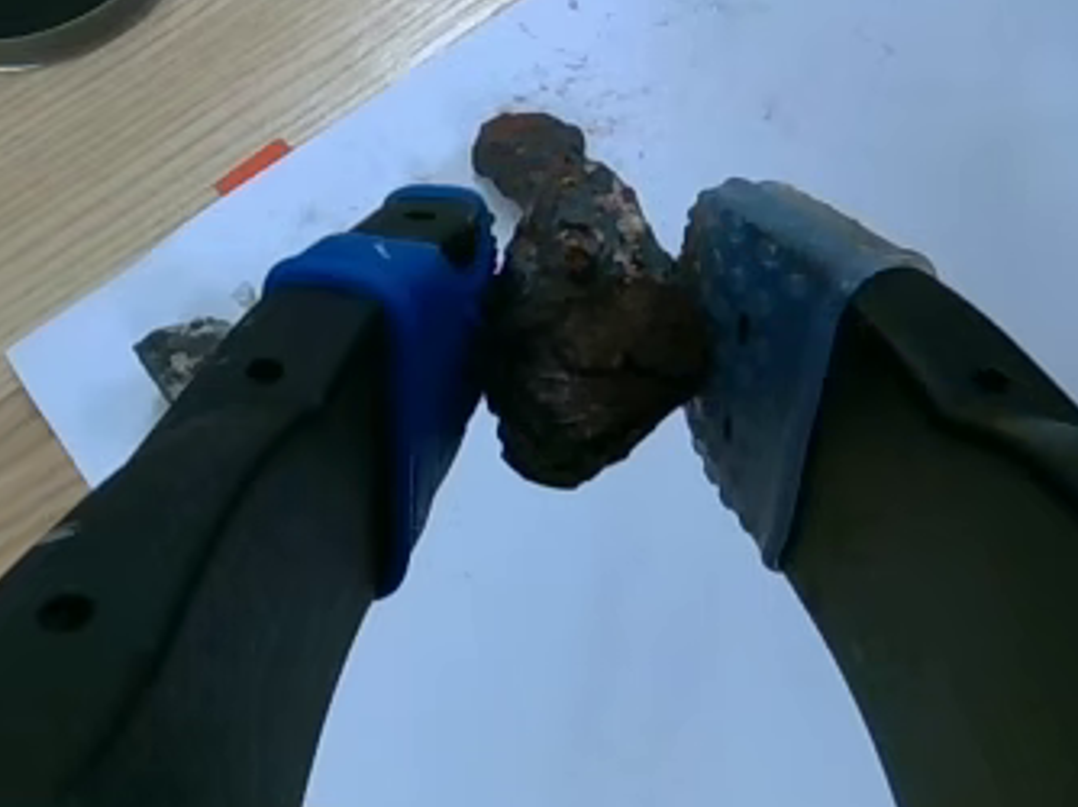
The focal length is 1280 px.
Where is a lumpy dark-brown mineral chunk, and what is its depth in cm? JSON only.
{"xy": [566, 301], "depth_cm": 14.0}
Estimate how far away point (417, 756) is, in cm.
24.4
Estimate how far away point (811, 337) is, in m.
0.119
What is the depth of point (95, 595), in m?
0.078
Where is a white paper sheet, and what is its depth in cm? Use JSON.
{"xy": [979, 192], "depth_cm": 29.1}
